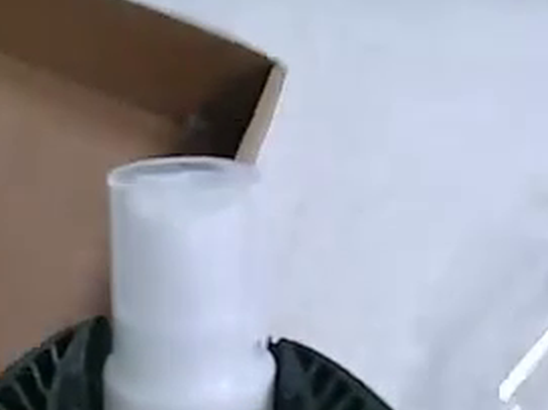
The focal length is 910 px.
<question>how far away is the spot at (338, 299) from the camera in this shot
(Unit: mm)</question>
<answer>338 millimetres</answer>
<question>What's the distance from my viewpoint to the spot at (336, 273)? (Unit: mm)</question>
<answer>343 millimetres</answer>
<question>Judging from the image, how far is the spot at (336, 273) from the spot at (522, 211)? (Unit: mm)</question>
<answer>85 millimetres</answer>
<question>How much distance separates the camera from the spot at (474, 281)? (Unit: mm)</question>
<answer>353 millimetres</answer>
